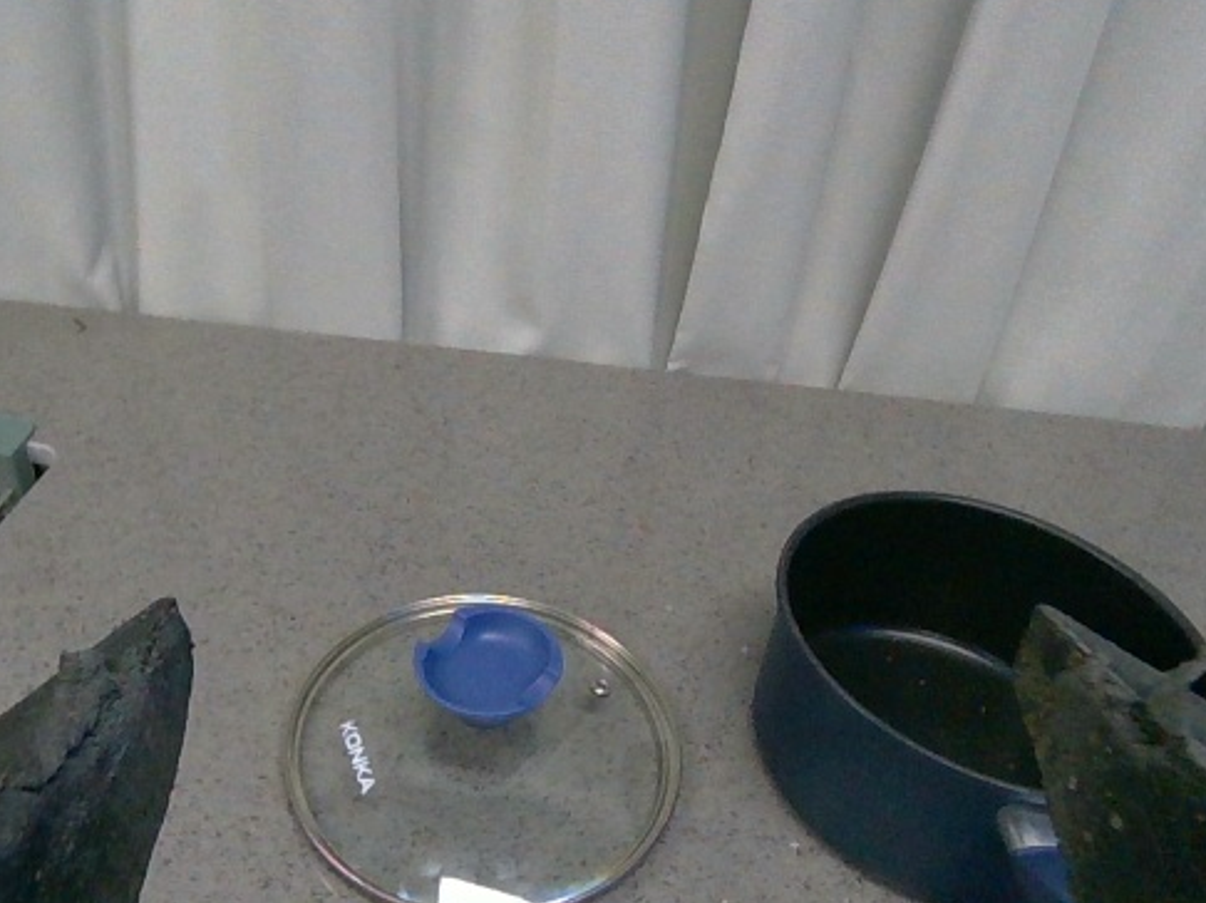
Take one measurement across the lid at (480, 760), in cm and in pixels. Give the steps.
Real size ≈ 16.7 cm
Endpoints: (286, 760), (678, 760)
Size in pixels = 678 − 286 = 392 px
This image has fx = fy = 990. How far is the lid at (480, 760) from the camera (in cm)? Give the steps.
Depth = focal length × real size / size in pixels = 990 × 16.7 / 392 = 42.2 cm
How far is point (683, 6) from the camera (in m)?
0.587
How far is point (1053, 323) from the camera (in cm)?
68.1
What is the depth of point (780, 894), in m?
0.380
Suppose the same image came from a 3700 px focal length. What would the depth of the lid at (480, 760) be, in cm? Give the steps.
Depth = focal length × real size / size in pixels = 3700 × 16.7 / 392 = 157.6 cm
